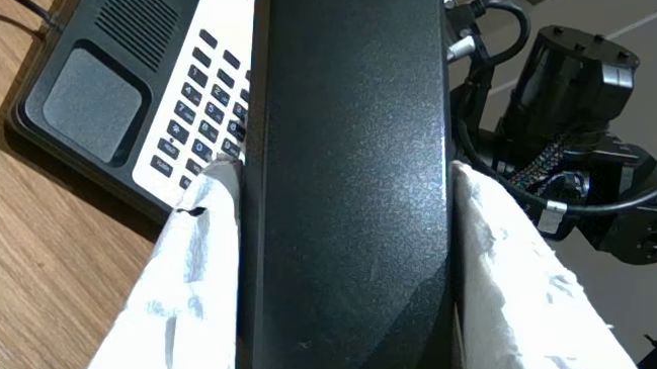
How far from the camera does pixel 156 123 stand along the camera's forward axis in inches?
15.48

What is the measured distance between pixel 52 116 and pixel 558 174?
0.293 metres

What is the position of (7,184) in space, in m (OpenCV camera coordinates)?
(-0.172, 0.000, 0.338)

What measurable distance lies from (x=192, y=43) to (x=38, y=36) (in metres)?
0.098

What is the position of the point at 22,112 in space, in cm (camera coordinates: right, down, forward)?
(-16.0, -3.8, 33.3)

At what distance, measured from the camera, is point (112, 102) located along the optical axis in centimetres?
37.7

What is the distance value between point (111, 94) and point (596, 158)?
288 millimetres

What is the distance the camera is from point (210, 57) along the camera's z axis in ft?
1.448

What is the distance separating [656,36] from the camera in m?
0.938

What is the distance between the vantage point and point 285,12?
117 millimetres

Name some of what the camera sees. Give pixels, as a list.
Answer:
- phone handset (346, 44)

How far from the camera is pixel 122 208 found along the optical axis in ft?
1.263

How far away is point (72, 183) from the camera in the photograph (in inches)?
14.38

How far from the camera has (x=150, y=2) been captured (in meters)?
0.414
